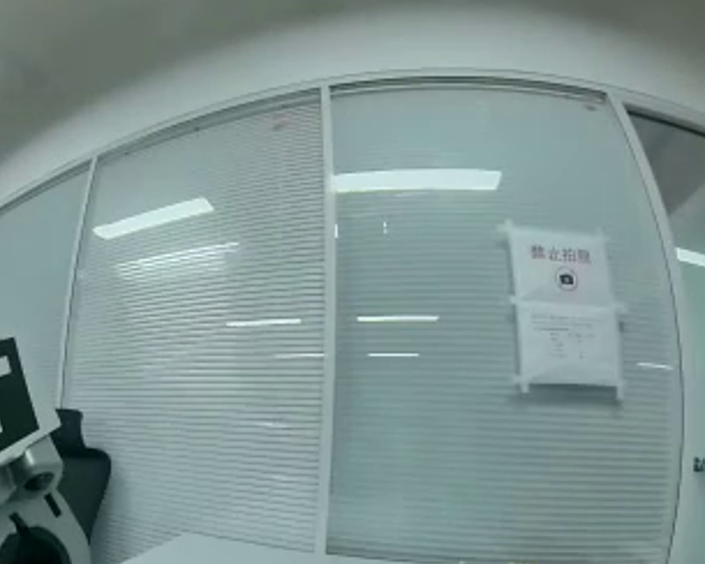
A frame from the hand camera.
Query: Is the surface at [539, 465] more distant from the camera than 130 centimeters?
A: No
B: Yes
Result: A
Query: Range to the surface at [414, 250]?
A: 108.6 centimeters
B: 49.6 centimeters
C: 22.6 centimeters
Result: A
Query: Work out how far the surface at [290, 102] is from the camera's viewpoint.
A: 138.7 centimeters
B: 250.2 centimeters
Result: A
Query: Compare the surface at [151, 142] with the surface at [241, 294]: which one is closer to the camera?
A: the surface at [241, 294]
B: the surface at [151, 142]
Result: A
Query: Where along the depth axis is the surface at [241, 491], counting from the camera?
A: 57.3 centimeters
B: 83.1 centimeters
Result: B
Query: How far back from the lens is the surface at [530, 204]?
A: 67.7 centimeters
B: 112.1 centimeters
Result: B
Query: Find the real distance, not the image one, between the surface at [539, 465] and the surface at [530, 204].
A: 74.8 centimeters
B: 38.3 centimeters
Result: A
